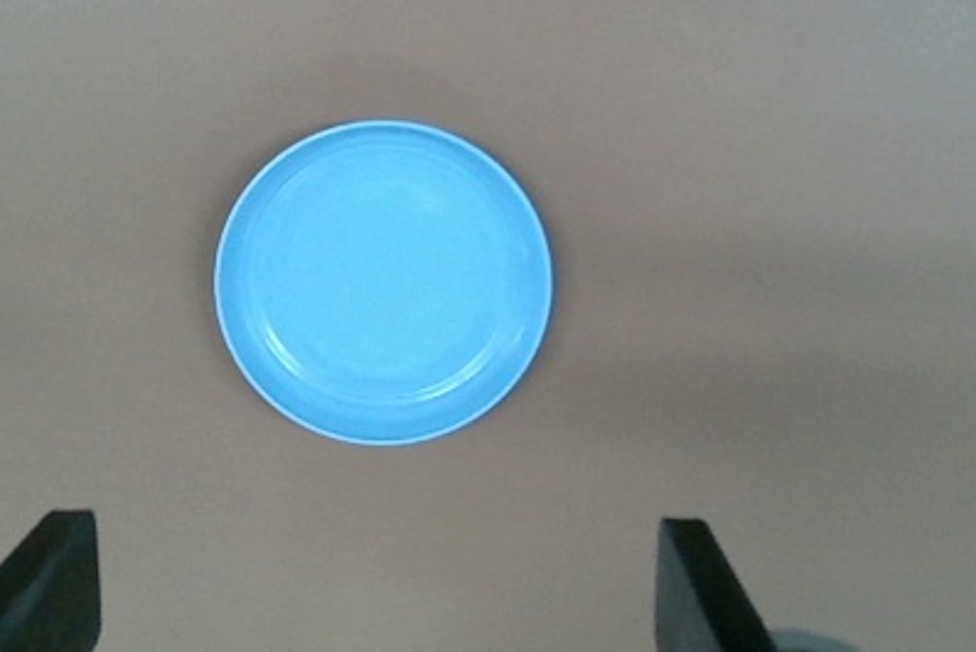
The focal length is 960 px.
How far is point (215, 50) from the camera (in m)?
0.555
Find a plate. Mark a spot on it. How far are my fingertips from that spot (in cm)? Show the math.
Where the fingertips would meet: at (386, 535), depth ≈ 16.4 cm
Plate: at (384, 257), depth ≈ 57.4 cm
Forward = object depth - fingertip depth = 57.4 - 16.4 = 41.0 cm
Right of the fingertips ≈ -2.8 cm
Down from the fingertips ≈ -1.8 cm
Straight-line distance = sqrt(forward^2 + right^2 + down^2) = sqrt(41.0^2 + (-2.8)^2 + (-1.8)^2) = 41.1 cm
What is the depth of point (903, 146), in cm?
57.2
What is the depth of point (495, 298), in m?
0.576
